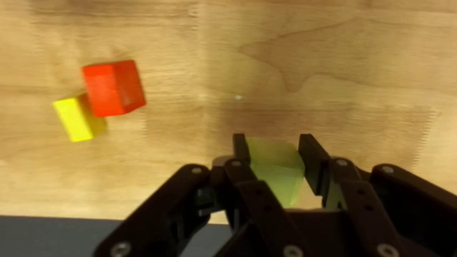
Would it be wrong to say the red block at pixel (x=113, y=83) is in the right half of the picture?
Yes.
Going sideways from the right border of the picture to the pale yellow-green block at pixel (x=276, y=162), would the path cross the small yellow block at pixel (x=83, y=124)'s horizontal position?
No.
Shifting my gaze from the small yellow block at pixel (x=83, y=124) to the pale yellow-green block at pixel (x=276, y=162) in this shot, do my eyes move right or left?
Right.
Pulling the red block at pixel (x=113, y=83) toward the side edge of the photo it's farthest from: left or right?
Right.
